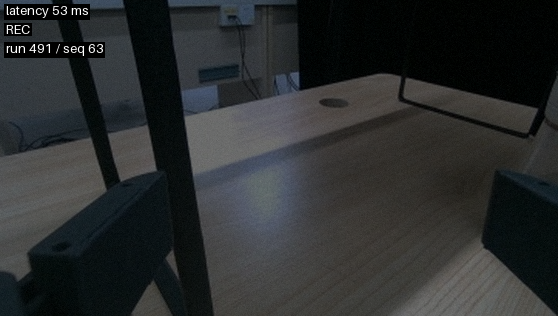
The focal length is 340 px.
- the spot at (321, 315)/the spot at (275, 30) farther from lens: The spot at (275, 30).
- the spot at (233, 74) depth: 211 cm.
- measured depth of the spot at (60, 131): 217 cm.
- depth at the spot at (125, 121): 229 cm.
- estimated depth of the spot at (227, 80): 210 cm.
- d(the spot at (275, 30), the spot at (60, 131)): 151 cm.
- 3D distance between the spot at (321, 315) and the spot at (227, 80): 202 cm.
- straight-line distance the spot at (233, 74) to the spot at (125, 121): 82 cm.
